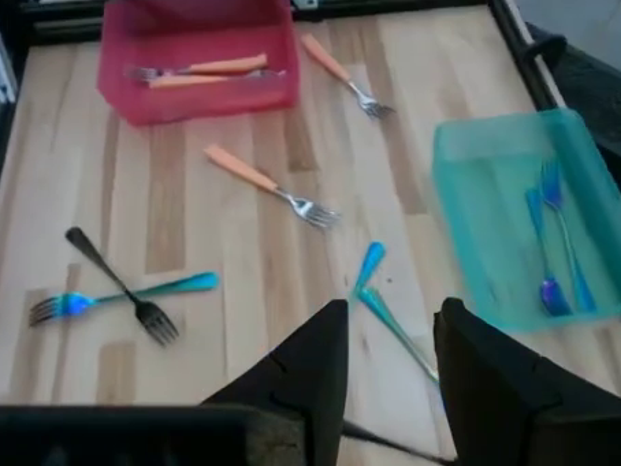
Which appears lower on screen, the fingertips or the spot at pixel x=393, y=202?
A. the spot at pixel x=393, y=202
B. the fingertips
B
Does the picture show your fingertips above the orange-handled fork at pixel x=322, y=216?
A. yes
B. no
B
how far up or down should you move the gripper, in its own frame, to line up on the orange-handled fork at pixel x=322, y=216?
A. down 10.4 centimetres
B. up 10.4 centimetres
A
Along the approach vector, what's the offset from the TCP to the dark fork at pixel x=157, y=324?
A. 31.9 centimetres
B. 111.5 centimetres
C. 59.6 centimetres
A
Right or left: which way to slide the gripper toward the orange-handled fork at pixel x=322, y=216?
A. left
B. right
A
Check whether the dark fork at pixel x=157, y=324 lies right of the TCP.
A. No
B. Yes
A
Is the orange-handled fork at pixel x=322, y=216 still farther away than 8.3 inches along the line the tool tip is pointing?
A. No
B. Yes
B
